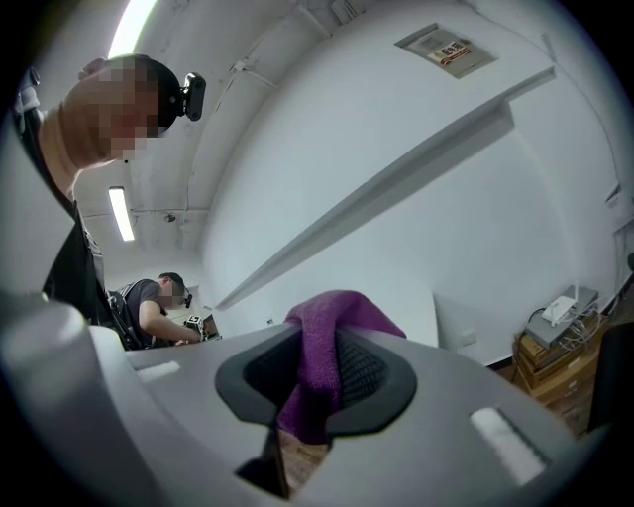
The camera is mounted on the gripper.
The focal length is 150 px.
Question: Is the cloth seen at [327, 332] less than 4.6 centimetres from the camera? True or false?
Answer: false

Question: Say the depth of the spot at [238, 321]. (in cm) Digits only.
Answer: 238.5

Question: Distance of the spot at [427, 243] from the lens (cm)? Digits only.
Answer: 70.9

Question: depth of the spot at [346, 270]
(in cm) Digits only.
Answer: 103.3

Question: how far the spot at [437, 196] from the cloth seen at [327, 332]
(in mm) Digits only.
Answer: 892

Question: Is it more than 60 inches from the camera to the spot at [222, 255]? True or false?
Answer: true

